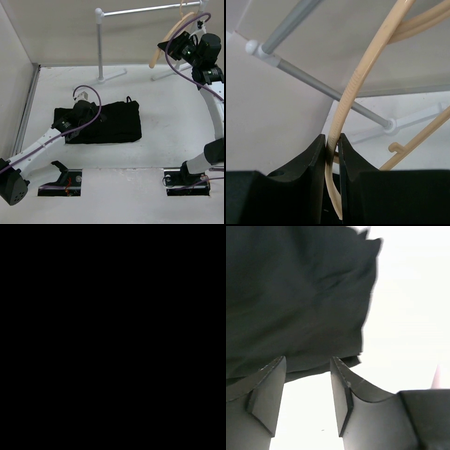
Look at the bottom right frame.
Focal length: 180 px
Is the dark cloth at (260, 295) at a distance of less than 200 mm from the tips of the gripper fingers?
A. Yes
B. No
A
